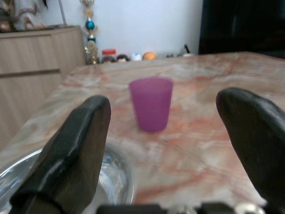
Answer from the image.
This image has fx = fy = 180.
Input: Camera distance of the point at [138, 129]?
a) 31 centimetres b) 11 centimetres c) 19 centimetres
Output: a) 31 centimetres
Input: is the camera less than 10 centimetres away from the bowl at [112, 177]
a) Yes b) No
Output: b) No
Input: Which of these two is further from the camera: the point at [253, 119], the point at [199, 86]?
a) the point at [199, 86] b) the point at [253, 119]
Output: a) the point at [199, 86]
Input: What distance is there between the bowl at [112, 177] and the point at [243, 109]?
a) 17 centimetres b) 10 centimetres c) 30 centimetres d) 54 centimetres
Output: a) 17 centimetres
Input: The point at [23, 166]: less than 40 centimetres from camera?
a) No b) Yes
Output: b) Yes
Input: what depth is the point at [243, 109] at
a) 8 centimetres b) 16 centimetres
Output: a) 8 centimetres
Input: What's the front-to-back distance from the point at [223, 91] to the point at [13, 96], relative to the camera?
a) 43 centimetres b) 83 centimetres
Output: b) 83 centimetres
